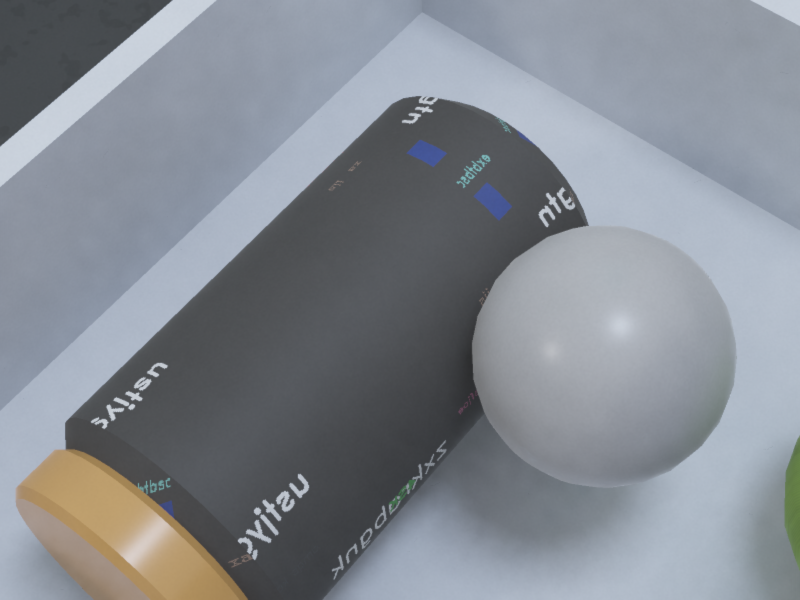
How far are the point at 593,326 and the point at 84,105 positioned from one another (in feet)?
0.449

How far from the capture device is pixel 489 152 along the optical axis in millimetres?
342

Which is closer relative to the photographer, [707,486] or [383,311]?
[383,311]

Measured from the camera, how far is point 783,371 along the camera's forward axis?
15.27 inches

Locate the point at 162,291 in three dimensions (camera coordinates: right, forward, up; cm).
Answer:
(-6.6, 40.7, 0.2)

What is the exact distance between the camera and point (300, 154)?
1.414 feet

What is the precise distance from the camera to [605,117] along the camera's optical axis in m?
0.435

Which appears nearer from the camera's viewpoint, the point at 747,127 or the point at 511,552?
the point at 511,552

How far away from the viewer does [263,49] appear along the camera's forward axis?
39.7cm

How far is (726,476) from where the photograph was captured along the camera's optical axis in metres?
0.372

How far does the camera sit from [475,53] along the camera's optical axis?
450 mm

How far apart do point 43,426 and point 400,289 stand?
0.117 meters

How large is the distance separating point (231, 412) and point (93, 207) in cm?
9.0

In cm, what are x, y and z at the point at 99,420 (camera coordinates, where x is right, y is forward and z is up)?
(-6.4, 31.3, -2.6)

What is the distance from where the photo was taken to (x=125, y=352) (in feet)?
1.302

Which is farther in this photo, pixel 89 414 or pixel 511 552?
pixel 511 552

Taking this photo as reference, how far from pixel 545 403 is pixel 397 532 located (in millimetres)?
84

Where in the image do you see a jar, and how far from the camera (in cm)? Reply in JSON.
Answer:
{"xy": [303, 374], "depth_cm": 31.4}
